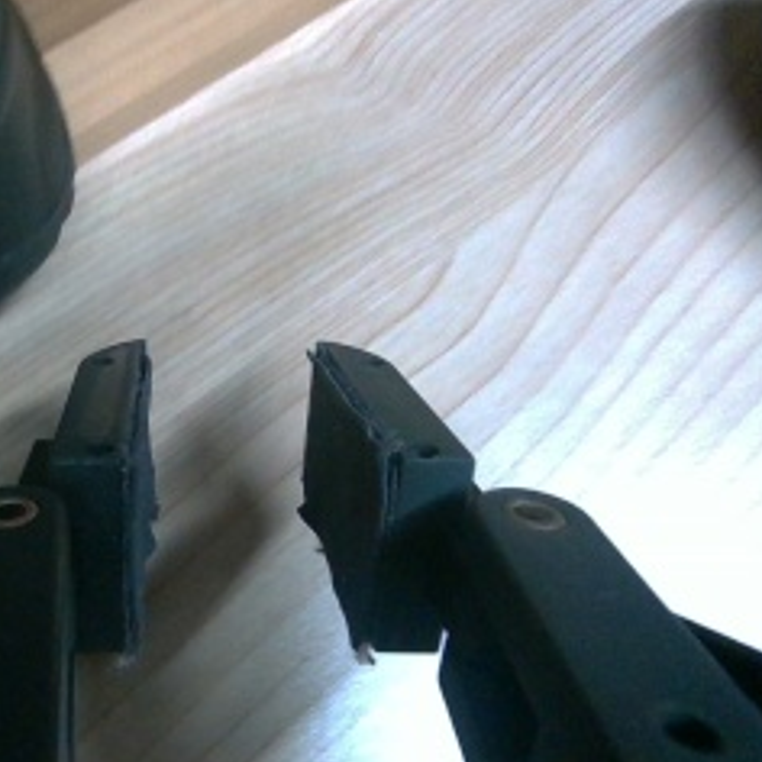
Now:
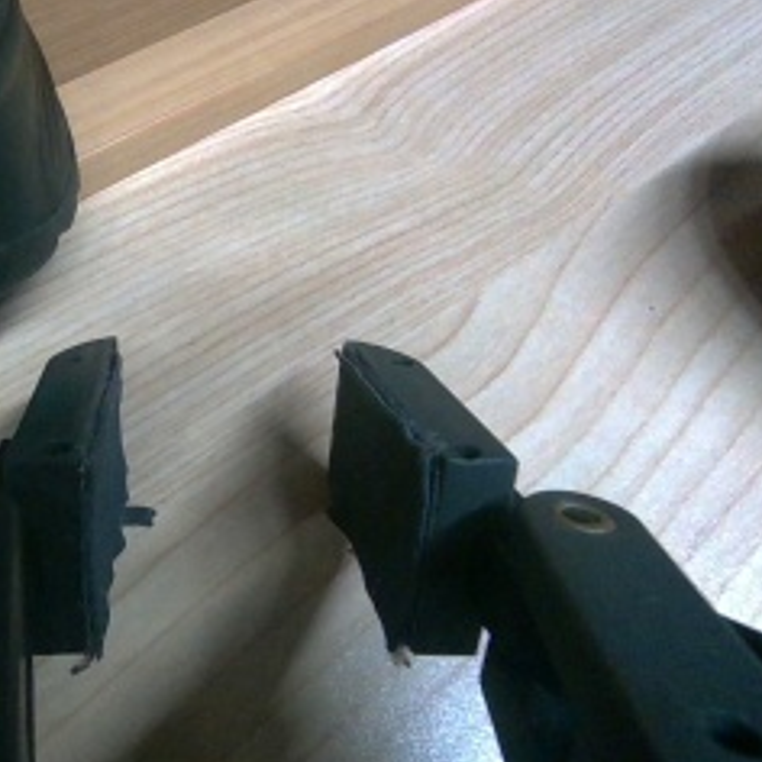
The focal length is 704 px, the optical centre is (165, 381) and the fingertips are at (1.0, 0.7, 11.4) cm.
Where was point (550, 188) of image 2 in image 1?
[528, 139]
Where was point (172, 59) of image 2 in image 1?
[160, 15]
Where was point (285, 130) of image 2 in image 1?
[271, 84]
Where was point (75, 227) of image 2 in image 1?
[73, 208]
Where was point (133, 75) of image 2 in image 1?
[122, 35]
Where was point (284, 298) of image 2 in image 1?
[271, 264]
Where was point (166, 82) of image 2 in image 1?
[153, 42]
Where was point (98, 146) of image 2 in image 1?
[89, 118]
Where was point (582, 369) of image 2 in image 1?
[542, 328]
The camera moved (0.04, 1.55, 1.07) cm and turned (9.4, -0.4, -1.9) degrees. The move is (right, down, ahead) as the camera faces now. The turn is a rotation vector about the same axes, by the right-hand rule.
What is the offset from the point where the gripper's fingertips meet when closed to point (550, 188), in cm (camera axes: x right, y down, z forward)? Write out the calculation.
Match in image 1: (528, 139)
Lens distortion: small
Corrected for the turn = (528, 139) rotated by (-9.4, 0.4, 1.9) degrees = (525, 273)
Shift in y = 273 - 188 = 85 px
Pixels from centre = 273 - 381 = -108 px
Depth = (focal length · move down - pixels from centre · move ahead) / shift = (704 · 1.55 - (-108) · 1.07) / 85 = (1091.2 - (-115.56)) / 85 = 1206.76 / 85 = 14.2 cm
Right of the camera = (x - centre x) · depth / focal length = (550 - 165) · 14.2 / 704 = 7.8 cm
Down from the camera = (y - centre y) · depth / focal length = (188 - 381) · 14.2 / 704 = -3.9 cm
Offset = (right, down, depth) - fingertips = (7.8, -3.9, 14.2) - (1.0, 0.7, 11.4) = (6.8, -4.6, 2.8) cm
Would the fingertips close on that exact spot? no
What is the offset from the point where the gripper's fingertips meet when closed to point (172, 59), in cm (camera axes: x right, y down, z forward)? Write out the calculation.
Match in image 1: (160, 15)
Lens distortion: small
Corrected for the turn = (160, 15) rotated by (-9.4, 0.4, 1.9) degrees = (175, 151)
Shift in y = 151 - 59 = 92 px
Pixels from centre = 151 - 381 = -230 px
Depth = (focal length · move down - pixels from centre · move ahead) / shift = (704 · 1.55 - (-230) · 1.07) / 92 = (1091.2 - (-246.1)) / 92 = 1337.3 / 92 = 14.5 cm
Right of the camera = (x - centre x) · depth / focal length = (172 - 165) · 14.5 / 704 = 0.1 cm
Down from the camera = (y - centre y) · depth / focal length = (59 - 381) · 14.5 / 704 = -6.6 cm
Offset = (right, down, depth) - fingertips = (0.1, -6.6, 14.5) - (1.0, 0.7, 11.4) = (-0.9, -7.3, 3.1) cm
Would the fingertips close on that exact spot? no
